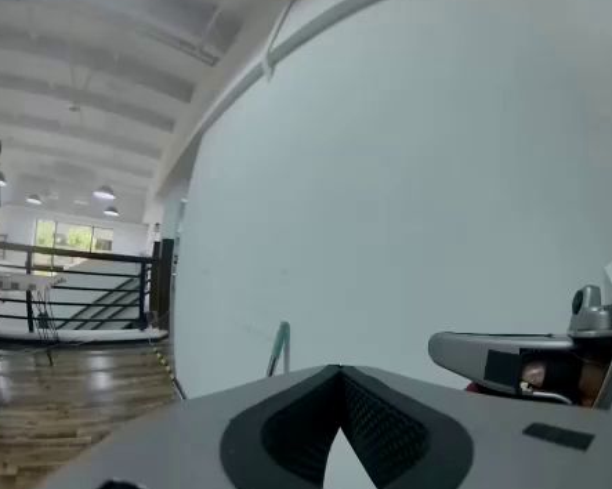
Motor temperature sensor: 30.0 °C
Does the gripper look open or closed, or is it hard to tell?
Hard to tell from this view.
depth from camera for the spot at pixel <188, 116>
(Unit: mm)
From the viewpoint of this photo, the spot at pixel <188, 116> is 3211 mm away.
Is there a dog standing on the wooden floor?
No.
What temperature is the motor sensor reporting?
30.0 °C
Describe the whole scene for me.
The camera looks out over a grey and black device toward a large, plain white wall in a bright indoor space. On the left there is a wooden floor, a dark railing, hanging lamps and windows in the background. On the right, part of a hand is visible at a grey device.
